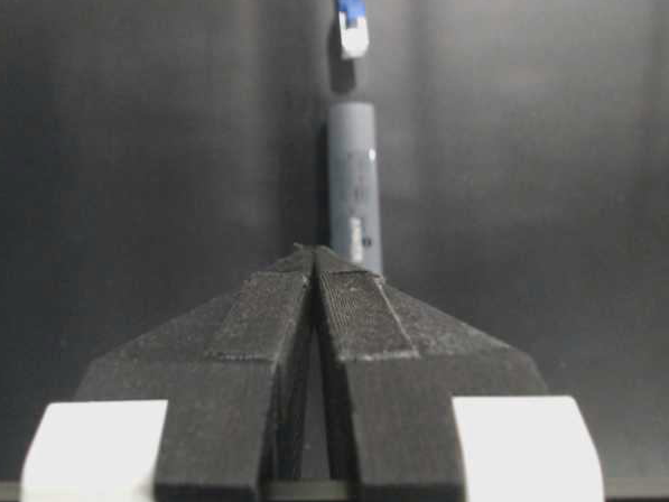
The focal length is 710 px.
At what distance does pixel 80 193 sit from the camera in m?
0.330

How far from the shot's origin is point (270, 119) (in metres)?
0.337

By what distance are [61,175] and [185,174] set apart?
2.30 inches

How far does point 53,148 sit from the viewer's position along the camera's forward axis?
0.332 meters

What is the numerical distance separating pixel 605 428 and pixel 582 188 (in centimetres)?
11.0

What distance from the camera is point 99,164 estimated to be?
332 millimetres

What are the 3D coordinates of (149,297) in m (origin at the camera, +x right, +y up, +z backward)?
(-0.084, -0.021, -0.323)

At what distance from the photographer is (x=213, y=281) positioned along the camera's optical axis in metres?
0.322

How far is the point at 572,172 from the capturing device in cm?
34.0

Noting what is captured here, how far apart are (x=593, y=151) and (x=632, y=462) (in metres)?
0.141

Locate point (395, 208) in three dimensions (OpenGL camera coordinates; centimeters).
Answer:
(2.9, 2.0, -33.9)

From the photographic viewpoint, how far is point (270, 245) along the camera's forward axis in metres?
0.326

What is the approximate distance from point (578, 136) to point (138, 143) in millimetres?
209

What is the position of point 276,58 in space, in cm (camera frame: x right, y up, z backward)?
(-2.8, 9.2, -34.0)

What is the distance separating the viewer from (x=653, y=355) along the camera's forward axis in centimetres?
32.0

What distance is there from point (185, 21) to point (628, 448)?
0.914ft

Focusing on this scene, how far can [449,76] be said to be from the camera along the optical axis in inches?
13.49

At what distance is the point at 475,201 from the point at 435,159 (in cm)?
2.8
